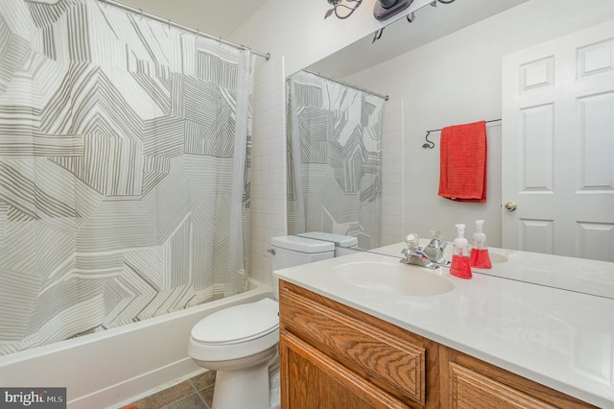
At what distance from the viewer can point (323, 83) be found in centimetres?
161

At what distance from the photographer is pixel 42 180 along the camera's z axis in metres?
1.31

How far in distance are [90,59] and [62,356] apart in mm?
1392

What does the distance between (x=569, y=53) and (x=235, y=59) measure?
1.68m

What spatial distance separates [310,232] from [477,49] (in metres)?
1.16

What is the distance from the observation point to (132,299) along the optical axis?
155 centimetres

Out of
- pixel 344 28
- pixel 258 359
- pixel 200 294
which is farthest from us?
pixel 200 294

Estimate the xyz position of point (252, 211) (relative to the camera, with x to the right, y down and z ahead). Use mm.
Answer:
(-415, 55, 2193)

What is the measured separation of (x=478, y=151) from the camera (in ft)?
3.27

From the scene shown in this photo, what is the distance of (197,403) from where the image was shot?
4.59ft

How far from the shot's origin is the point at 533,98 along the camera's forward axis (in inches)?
34.3

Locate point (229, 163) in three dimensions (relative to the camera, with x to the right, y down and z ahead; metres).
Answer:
(-0.50, -0.26, 1.85)

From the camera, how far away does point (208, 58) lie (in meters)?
1.75

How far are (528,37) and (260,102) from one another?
1603mm

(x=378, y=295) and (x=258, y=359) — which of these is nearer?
(x=378, y=295)

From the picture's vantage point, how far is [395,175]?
1.23 meters

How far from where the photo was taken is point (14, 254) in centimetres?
125

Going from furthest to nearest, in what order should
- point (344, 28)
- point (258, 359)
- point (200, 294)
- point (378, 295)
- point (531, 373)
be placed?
1. point (200, 294)
2. point (344, 28)
3. point (258, 359)
4. point (378, 295)
5. point (531, 373)

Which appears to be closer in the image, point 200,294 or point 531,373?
point 531,373

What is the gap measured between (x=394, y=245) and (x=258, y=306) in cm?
75

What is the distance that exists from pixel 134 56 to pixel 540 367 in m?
1.95

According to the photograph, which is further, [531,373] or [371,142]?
[371,142]

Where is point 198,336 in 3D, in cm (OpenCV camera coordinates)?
(-45, 55, 118)
